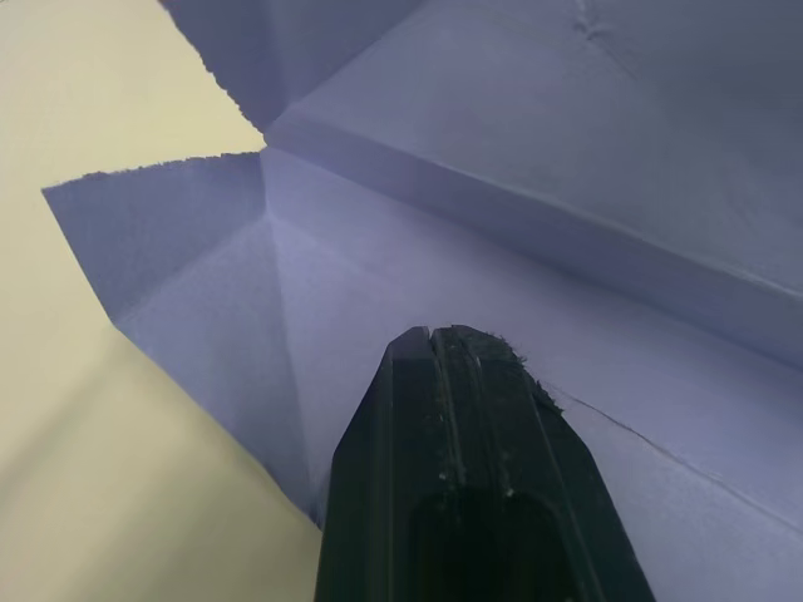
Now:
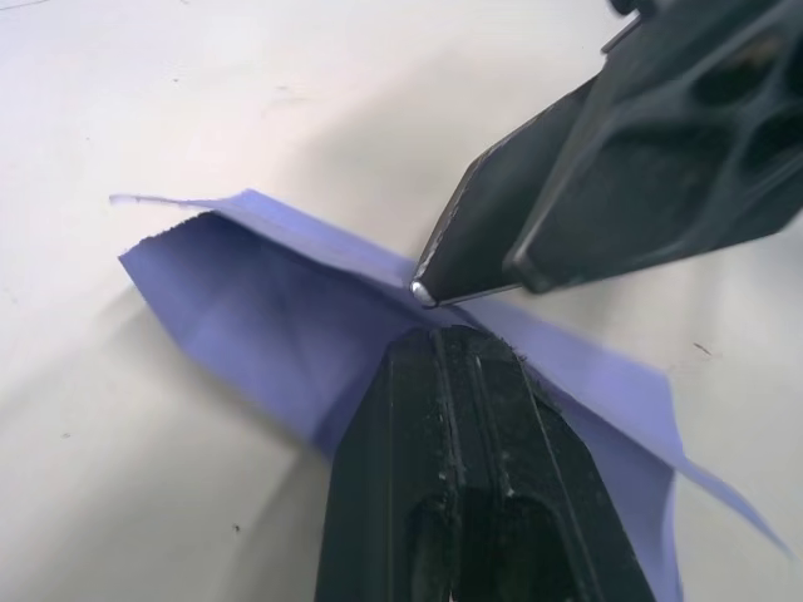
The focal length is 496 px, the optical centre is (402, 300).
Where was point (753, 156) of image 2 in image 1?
moved
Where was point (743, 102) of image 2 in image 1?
out of view
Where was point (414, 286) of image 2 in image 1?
moved
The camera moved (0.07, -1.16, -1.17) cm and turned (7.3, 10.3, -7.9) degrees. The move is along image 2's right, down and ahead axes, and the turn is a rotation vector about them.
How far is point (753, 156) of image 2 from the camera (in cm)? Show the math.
Match in image 1: it moved, so can't triangulate
Depth by eye ≈ 5.9 cm
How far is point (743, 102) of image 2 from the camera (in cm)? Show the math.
Match in image 1: out of view, so can't triangulate
Depth by eye ≈ 6.0 cm
